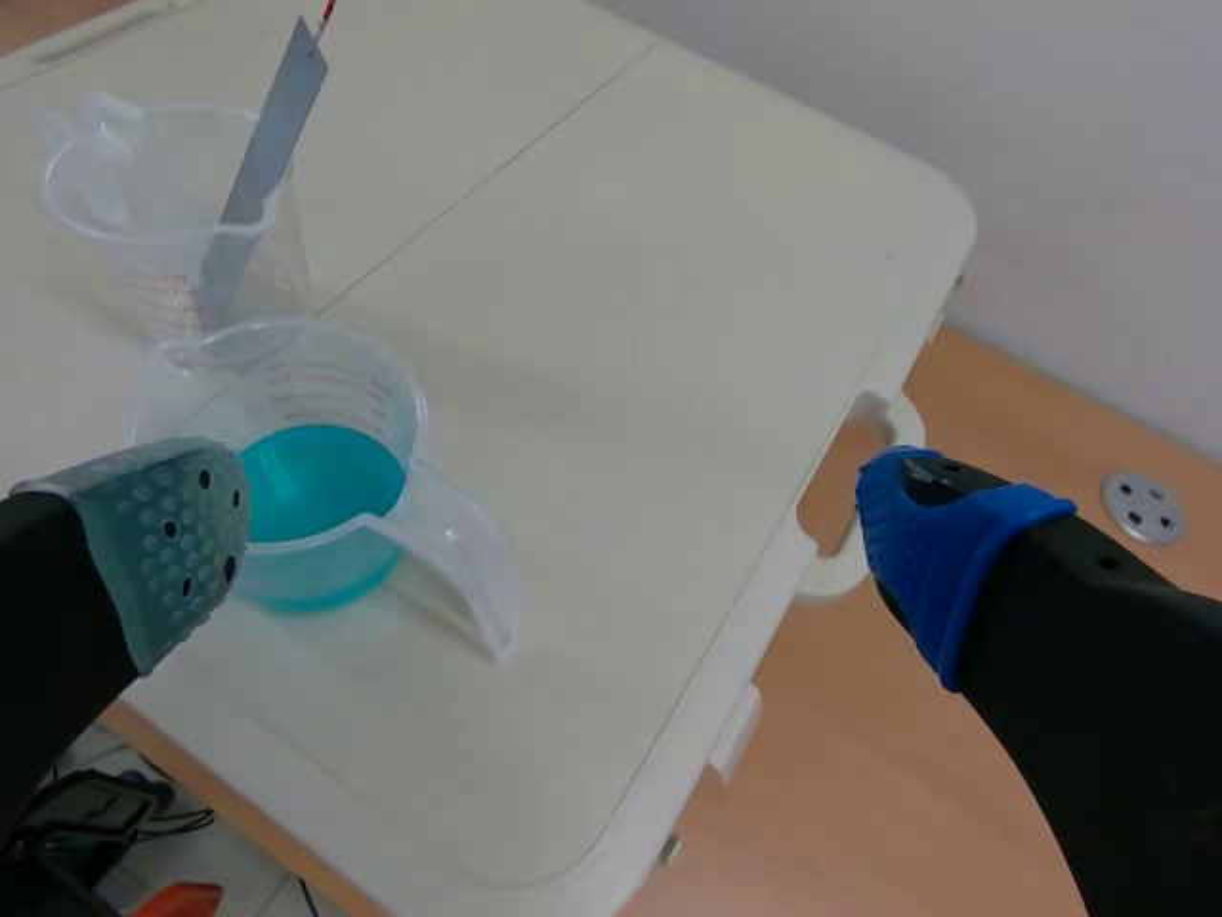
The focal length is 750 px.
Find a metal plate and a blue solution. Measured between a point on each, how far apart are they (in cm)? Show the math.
Metal plate: at (1138, 501), depth ≈ 70.0 cm
Blue solution: at (319, 476), depth ≈ 31.6 cm
Offset in the image plane ≈ 61.9 cm
Depth offset = 70.0 - 31.6 = 38.4 cm
Total distance = √(offset in the image plane² + depth offset²) = √(61.9² + 38.4²) = 72.8 cm
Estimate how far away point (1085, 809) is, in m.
0.073
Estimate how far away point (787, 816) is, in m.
0.507
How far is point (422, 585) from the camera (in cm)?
32.0
